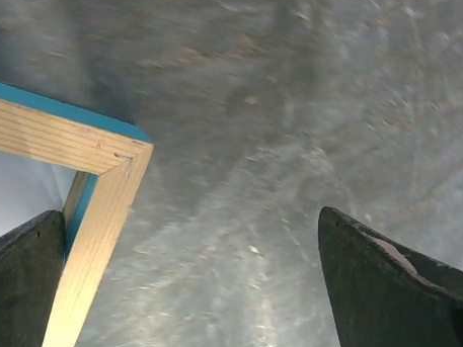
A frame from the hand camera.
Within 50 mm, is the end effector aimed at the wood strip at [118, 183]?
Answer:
yes
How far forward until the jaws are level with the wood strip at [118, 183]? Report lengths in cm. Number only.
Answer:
0.9
